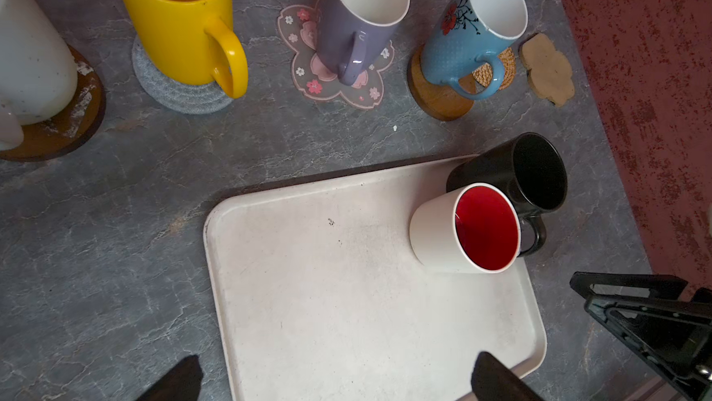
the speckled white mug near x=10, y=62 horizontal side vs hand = left
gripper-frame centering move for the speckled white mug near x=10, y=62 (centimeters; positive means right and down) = (-20.6, -8.8)
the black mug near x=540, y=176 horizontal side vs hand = right
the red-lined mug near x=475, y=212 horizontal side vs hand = right
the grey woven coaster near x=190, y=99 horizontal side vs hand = left
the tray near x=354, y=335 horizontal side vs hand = right
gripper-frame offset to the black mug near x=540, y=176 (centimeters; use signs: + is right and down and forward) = (23.8, 2.3, 24.2)
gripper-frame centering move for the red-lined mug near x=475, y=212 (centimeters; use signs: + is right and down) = (16.0, 5.7)
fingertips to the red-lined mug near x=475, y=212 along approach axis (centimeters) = 22.1
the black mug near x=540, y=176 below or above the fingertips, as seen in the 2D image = above
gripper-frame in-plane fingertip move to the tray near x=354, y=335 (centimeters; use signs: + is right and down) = (1.9, 15.6)
